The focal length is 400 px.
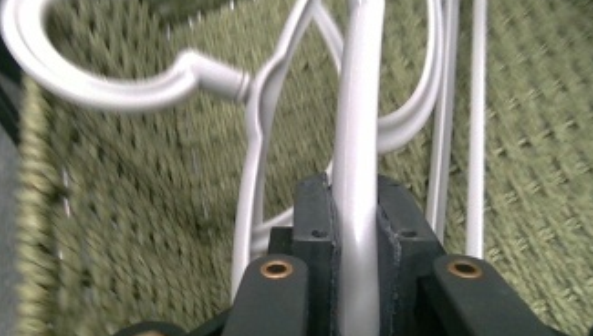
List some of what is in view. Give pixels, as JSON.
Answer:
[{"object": "grey hanger", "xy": [356, 148]}]

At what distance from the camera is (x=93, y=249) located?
11.7 centimetres

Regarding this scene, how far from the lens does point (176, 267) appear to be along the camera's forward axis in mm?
169

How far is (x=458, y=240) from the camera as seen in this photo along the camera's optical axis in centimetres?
18.7

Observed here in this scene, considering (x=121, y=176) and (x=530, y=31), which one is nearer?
(x=121, y=176)

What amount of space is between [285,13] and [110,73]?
0.129 meters

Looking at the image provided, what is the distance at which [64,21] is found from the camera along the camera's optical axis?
15.5cm

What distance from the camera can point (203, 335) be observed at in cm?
6.7

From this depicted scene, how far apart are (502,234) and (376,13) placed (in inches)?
4.98

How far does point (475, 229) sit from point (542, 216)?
31 mm

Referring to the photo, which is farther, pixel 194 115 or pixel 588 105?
pixel 194 115

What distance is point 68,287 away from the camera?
0.333 ft

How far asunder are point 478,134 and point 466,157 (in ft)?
0.045

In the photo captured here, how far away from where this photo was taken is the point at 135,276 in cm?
13.6

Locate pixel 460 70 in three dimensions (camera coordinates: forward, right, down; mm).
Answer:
(223, 93, -55)

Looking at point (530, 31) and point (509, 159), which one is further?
point (530, 31)

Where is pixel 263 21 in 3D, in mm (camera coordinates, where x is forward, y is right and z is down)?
(266, -22, -97)

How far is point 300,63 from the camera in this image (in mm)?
250
